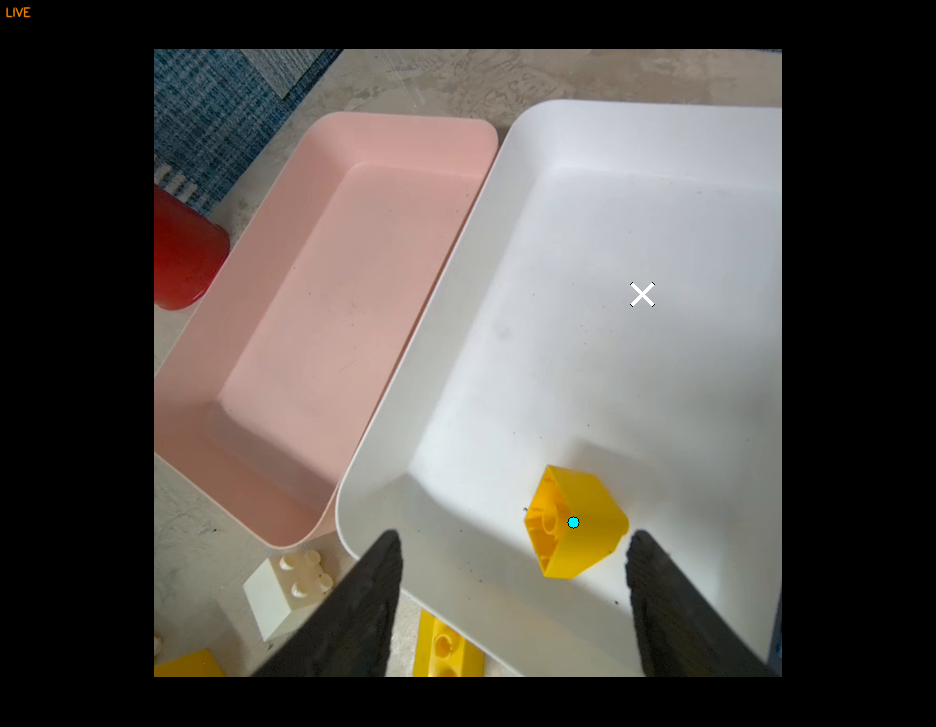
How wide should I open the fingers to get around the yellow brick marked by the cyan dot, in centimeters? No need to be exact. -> 4 cm
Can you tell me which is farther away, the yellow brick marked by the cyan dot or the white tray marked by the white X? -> The white tray
